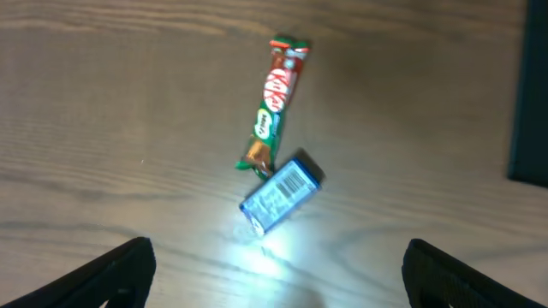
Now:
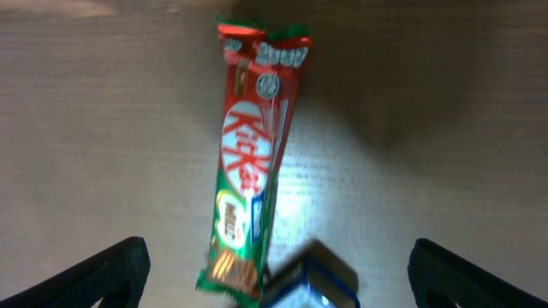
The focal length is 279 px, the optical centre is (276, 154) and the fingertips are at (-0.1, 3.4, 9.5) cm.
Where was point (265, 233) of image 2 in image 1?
[277, 135]
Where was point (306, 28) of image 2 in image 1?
[306, 44]
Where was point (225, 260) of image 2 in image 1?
[256, 146]
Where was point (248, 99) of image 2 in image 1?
[280, 68]
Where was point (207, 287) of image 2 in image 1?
[243, 164]
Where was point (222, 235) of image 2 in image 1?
[257, 131]
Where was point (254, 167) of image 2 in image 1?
[279, 97]
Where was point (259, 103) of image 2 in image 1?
[285, 70]
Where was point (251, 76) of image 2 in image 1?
[282, 60]
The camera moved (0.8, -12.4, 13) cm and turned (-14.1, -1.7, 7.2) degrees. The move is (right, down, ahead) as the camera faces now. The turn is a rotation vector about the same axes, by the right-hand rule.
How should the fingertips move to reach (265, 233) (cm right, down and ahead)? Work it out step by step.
Same point in image 1: (277, 135)
Lens distortion: small
With the camera's turn undone = (277, 135) rotated by (14.1, 1.7, -7.2) degrees = (279, 63)
Parallax in y = 63 − 233 = -170 px
Pixels from centre = 63 − 154 = -91 px
Depth = (focal length × move down − pixels from centre × move ahead) / parallax = (279 × (-12.4) − (-91) × 13) / (-170) = (-3459.6 − (-1183)) / (-170) = -2276.6 / (-170) = 13.4 cm
Right of the camera = (x − centre x) × depth / focal length = (265 − 276) × 13.4 / 279 = -0.5 cm
Down from the camera = (y − centre y) × depth / focal length = (233 − 154) × 13.4 / 279 = 3.8 cm
From the fingertips = (right, down, depth) − fingertips = (-0.5, 3.8, 13.4) − (-0.1, 3.4, 9.5) = (-0.4, 0.4, 3.9) cm
Between the fingers? no
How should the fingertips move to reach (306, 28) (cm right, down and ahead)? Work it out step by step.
Same point in image 1: (306, 44)
Lens distortion: small
With the camera's turn undone = (306, 44) rotated by (14.1, 1.7, -7.2) degrees = (299, -50)
Parallax in y = -50 − 28 = -78 px
Pixels from centre = -50 − 154 = -204 px
Depth = (focal length × move down − pixels from centre × move ahead) / parallax = (279 × (-12.4) − (-204) × 13) / (-78) = (-3459.6 − (-2652)) / (-78) = -807.6 / (-78) = 10.4 cm
Right of the camera = (x − centre x) × depth / focal length = (306 − 276) × 10.4 / 279 = 1.1 cm
Down from the camera = (y − centre y) × depth / focal length = (28 − 154) × 10.4 / 279 = -4.7 cm
From the fingertips = (right, down, depth) − fingertips = (1.1, -4.7, 10.4) − (-0.1, 3.4, 9.5) = (1.2, -8.1, 0.9) cm
Between the fingers? no
